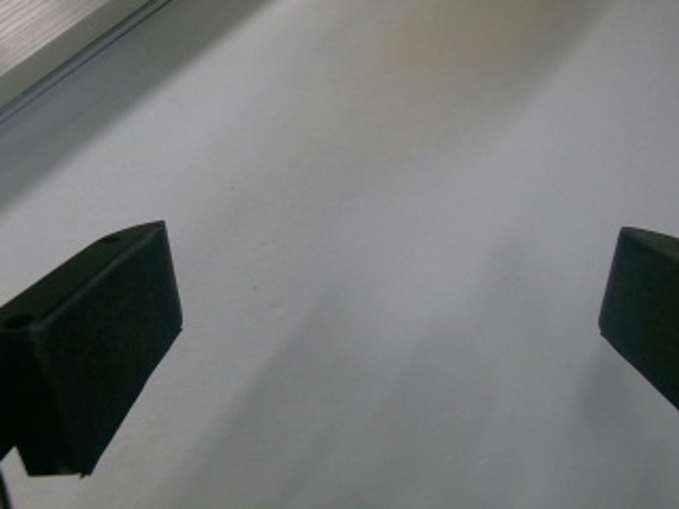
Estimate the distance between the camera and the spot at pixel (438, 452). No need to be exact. 11 cm.
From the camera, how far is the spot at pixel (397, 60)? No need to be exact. Roughly 18 cm from the viewpoint.
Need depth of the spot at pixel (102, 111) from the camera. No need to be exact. It's 19 cm away.
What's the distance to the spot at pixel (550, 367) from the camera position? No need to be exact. Approximately 12 cm.
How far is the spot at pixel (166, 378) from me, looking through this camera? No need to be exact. 13 cm or so.
